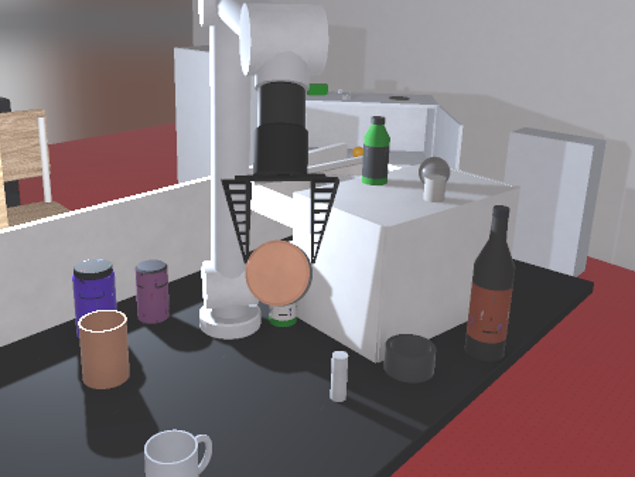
**Question:** distance from camera to the cylinder near (338, 375), in m? No need to be exact. Number only.
**Answer:** 1.2

**Question:** How far off is the point at (382, 123) from whoever took this picture, in m? No need to be exact. Number only.
**Answer:** 1.4

**Question:** Where along the depth axis is the point at (188, 279), counting from the camera, in m? No need to be exact. Number only.
**Answer:** 1.6

**Question:** Guess how far the point at (144, 288) is from the lens. Measure in m. No need to be exact. Number only.
**Answer:** 1.4

**Question:** How far back from the lens is the point at (416, 354), in m? No need to be exact. Number only.
**Answer:** 1.3

**Question:** Estimate depth: the point at (41, 109). Measure in m. No need to be exact. Number only.
**Answer:** 2.7

